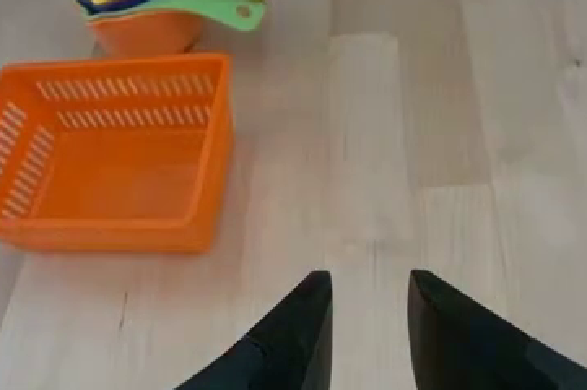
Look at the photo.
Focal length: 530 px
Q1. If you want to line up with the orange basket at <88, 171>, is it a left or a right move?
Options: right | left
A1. left

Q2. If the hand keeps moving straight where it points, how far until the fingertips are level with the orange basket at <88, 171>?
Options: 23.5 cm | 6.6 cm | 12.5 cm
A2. 23.5 cm

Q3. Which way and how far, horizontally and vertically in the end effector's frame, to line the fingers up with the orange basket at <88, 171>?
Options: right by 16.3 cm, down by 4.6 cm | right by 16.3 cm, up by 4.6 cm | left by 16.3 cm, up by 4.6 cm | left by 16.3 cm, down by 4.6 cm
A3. left by 16.3 cm, down by 4.6 cm

